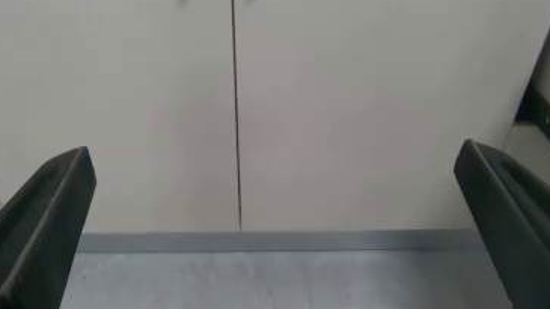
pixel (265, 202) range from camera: 864 mm
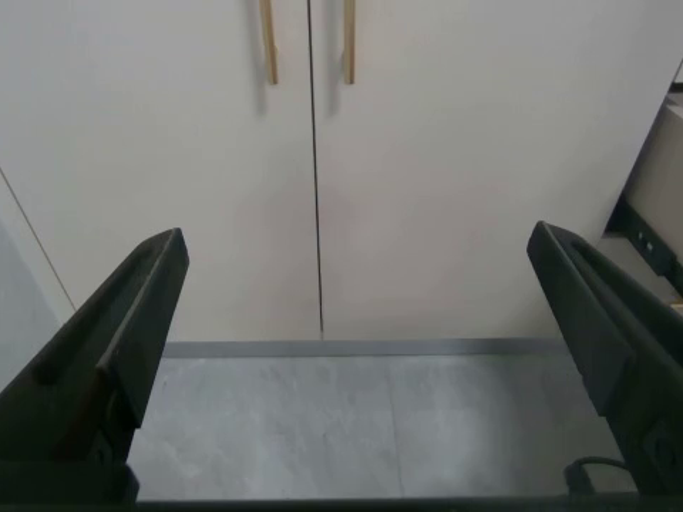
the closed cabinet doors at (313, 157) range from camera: 597 mm
